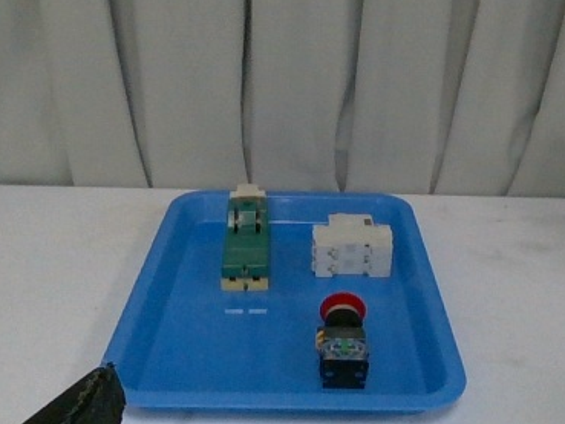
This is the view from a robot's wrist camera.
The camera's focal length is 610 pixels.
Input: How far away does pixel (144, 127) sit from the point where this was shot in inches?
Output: 28.2
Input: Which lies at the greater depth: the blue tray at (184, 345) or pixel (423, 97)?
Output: pixel (423, 97)
